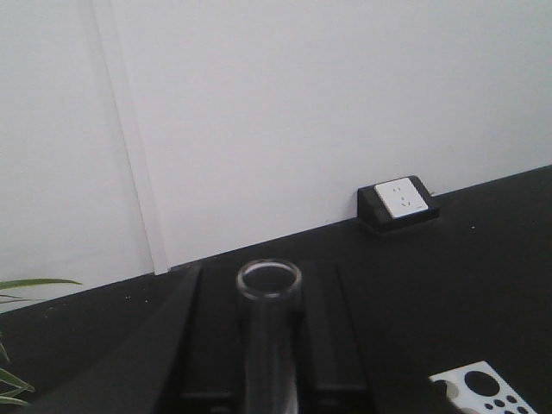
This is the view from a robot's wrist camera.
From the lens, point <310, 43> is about seven hundred sixty millimetres away.
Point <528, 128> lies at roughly one thousand thirty-two millimetres from the camera.
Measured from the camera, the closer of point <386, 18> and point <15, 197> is point <15, 197>.
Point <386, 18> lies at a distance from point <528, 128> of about five hundred two millimetres.
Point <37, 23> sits six hundred three millimetres from the camera.
